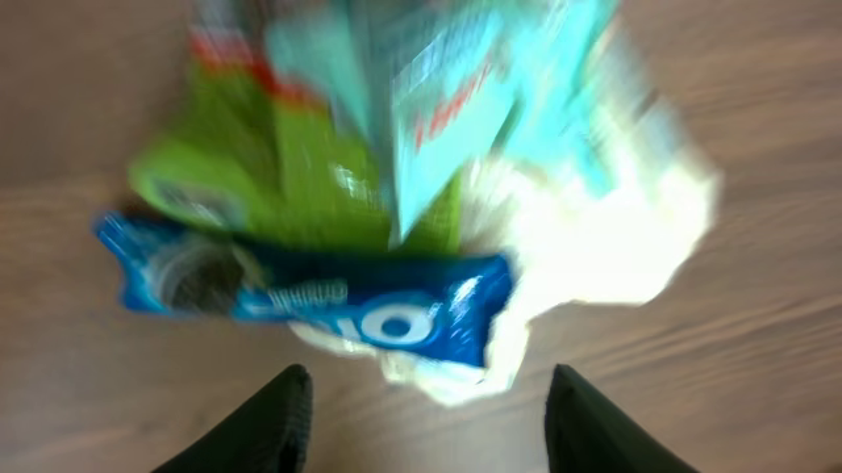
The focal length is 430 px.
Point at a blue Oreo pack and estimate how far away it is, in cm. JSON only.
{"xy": [416, 306], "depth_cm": 16.9}
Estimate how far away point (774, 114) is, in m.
0.214
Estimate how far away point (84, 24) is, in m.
0.177
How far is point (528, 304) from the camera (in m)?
0.217
